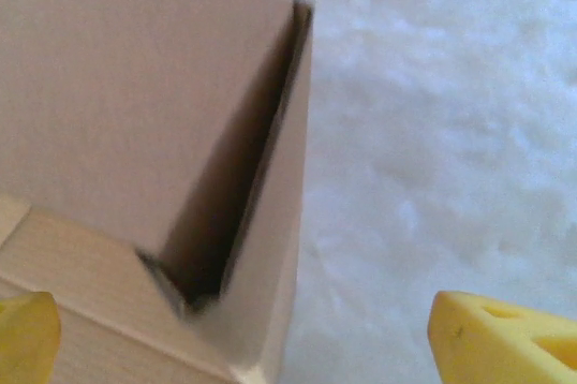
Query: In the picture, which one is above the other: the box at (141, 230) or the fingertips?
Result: the box at (141, 230)
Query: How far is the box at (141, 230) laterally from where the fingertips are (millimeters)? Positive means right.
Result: -13
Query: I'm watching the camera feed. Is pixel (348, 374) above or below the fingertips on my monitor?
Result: below
